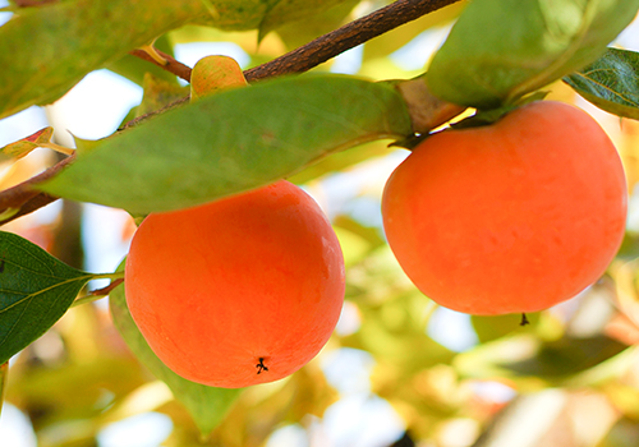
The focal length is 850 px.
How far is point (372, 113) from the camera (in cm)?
25.5
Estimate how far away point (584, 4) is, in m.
0.242
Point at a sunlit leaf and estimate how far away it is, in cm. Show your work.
Pixel: (233, 142)
Endpoints: (46, 190), (399, 98)
Span in the image = √((399 - 46)² + (190 - 98)²) = 365 px
Actual span ≈ 9.9 cm
Distance from the camera = focal length × actual span / span in the image = 850 × 9.9 / 365 = 23.1 cm
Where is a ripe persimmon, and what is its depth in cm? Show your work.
Pixel: (508, 211)
Endpoints: (392, 249), (623, 173)
Span in the image = √((623 - 392)² + (249 - 173)²) = 243 px
Actual span ≈ 7.7 cm
Distance from the camera = focal length × actual span / span in the image = 850 × 7.7 / 243 = 26.9 cm
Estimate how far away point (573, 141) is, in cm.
26.7
